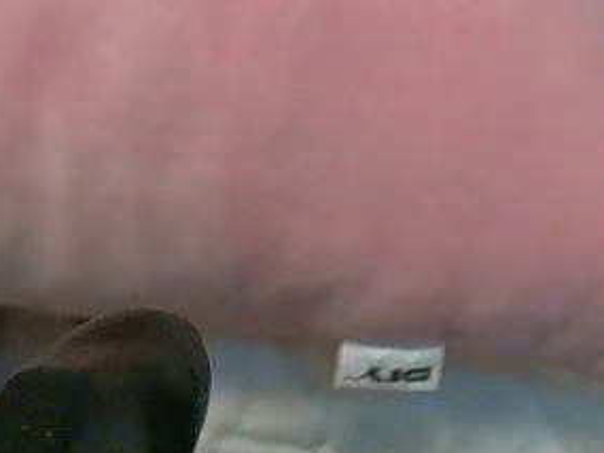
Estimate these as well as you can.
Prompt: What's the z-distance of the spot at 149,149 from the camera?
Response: 0.205 m

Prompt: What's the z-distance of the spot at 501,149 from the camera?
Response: 0.208 m

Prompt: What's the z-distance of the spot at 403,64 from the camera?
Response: 0.203 m

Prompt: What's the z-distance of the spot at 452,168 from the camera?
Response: 0.206 m

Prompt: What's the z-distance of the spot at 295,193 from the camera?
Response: 0.207 m

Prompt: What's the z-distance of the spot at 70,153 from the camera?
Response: 0.206 m

